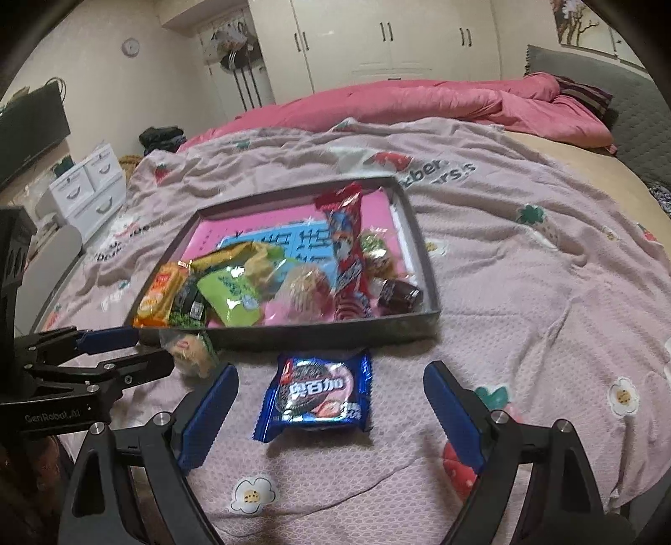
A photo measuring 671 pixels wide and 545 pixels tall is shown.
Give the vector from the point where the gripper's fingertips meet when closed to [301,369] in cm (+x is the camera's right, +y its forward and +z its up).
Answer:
(-2.1, 3.2, -1.3)

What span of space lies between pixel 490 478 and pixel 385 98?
2.740 ft

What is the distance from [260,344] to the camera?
7.57 inches

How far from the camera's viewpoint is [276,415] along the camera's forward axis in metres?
0.138

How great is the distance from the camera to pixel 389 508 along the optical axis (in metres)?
0.105

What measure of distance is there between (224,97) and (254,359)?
354.1 centimetres

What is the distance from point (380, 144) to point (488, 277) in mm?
349

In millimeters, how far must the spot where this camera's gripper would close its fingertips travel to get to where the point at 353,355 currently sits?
56

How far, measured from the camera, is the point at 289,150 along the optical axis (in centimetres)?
51.5

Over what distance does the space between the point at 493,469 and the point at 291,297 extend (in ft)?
0.541

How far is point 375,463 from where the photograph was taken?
128 millimetres

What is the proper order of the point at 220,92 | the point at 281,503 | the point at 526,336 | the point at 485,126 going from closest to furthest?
the point at 281,503, the point at 526,336, the point at 485,126, the point at 220,92

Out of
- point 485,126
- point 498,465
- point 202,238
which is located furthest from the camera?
point 485,126

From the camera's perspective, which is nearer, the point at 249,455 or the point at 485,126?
the point at 249,455

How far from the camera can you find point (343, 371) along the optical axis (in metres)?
0.158

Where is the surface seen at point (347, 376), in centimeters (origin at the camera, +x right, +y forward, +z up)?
(0.9, 15.4, -5.2)

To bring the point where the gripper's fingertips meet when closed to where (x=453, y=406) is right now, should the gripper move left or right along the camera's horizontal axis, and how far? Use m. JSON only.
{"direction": "right", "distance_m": 0.042}

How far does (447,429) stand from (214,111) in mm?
3689

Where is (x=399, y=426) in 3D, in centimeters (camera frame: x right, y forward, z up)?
(4.2, 14.2, -8.4)

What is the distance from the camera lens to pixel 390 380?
0.545 feet

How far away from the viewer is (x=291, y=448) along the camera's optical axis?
0.474 feet

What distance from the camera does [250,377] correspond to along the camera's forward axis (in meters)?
0.186

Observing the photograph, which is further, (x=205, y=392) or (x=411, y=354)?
(x=411, y=354)

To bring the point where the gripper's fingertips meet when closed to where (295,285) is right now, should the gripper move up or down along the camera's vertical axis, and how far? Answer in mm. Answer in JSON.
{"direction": "up", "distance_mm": 42}

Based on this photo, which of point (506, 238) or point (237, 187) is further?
point (237, 187)

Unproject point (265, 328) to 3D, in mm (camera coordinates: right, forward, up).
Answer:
(-47, 176, -25)

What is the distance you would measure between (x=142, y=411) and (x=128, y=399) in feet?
0.088
